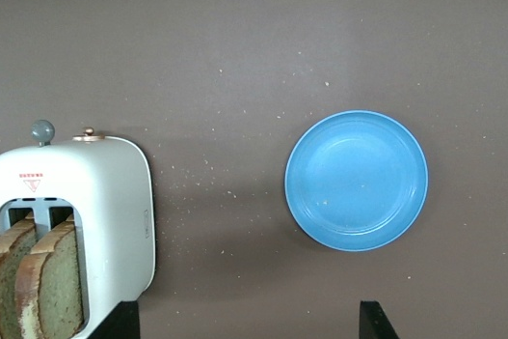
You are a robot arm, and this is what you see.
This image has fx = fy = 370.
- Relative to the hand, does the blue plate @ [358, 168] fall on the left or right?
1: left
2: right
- 2
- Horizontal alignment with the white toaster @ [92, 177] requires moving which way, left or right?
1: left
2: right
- 1
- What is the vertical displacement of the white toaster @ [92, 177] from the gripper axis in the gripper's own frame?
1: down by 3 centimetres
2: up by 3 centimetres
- 2
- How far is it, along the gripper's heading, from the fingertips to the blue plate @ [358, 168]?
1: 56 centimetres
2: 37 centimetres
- 2
